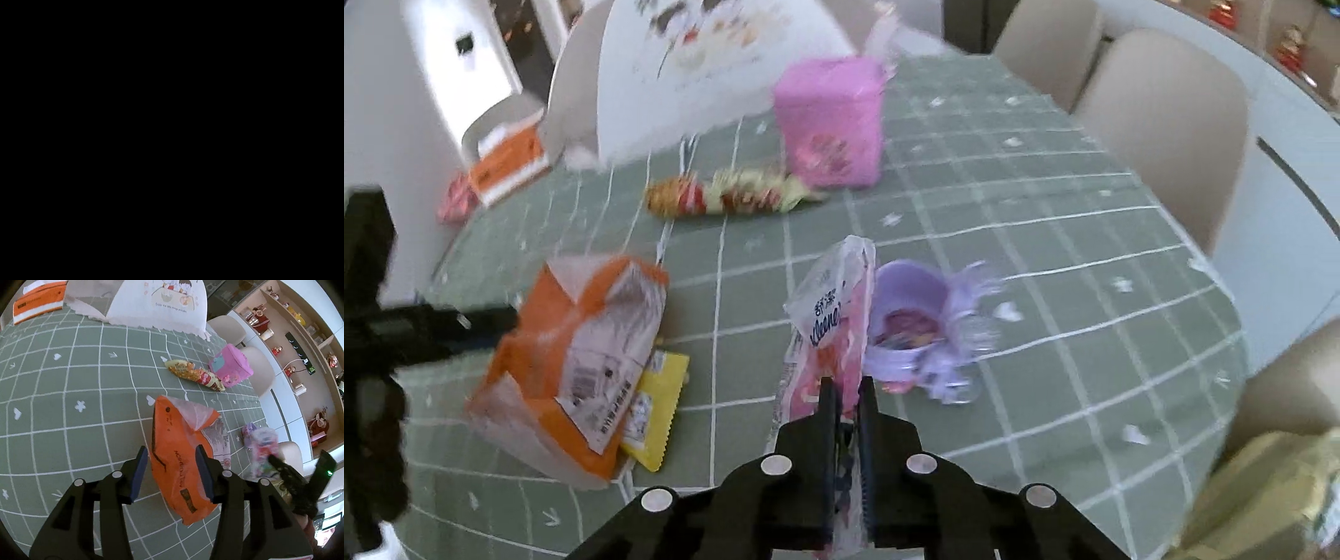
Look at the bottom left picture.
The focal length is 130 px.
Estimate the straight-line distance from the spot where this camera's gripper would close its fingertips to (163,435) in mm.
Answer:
18

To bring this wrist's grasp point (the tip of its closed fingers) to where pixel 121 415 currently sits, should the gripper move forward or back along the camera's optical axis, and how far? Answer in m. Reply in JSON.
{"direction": "forward", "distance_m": 0.032}

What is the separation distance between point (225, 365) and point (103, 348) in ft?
0.85

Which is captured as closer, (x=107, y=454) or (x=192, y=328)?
(x=107, y=454)

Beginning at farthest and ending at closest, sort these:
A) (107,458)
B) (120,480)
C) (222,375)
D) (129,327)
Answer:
(222,375), (129,327), (107,458), (120,480)

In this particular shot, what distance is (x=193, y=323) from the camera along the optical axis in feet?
1.18

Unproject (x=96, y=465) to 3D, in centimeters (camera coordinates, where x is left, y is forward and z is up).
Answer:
(8.2, 12.3, -5.4)

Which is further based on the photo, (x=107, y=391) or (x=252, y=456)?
(x=252, y=456)

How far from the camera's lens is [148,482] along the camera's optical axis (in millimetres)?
147

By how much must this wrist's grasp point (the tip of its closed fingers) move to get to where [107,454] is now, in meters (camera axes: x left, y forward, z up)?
(0.072, 0.005, -0.008)

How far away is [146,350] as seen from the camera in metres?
0.23

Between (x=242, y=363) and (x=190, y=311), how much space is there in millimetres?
249

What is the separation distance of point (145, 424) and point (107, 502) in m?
0.13

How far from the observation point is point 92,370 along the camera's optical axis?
16.0 cm

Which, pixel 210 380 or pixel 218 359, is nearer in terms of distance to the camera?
pixel 210 380

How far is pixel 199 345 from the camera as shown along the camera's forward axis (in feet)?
1.20

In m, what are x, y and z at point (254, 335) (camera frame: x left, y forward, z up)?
(-0.793, 0.875, 0.771)

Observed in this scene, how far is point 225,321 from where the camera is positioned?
892 mm

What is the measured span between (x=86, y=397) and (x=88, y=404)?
0.43 inches

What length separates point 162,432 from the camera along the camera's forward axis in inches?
5.48

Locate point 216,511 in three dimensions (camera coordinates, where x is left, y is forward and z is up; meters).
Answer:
(-0.080, 0.175, -0.163)

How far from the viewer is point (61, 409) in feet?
0.40

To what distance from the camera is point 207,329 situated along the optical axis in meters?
0.51

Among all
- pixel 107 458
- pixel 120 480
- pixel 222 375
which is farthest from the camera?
pixel 222 375

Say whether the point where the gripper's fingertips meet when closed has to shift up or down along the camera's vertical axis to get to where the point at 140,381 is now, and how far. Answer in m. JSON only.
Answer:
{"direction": "up", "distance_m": 0.090}

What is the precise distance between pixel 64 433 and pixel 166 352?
0.24m

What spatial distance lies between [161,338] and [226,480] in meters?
0.30
